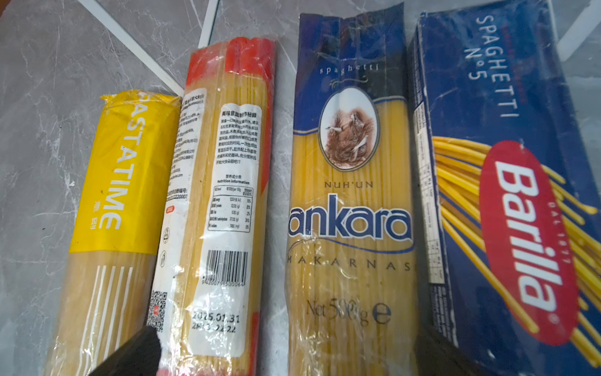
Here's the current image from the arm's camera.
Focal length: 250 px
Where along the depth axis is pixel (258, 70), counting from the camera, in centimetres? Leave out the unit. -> 21.2
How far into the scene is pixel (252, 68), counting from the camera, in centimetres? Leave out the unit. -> 21.1
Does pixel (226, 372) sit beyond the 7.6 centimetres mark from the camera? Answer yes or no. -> Yes
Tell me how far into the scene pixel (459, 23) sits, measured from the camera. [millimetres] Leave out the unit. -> 162
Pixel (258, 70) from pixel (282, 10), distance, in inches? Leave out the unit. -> 3.5
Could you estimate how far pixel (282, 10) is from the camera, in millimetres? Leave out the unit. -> 258
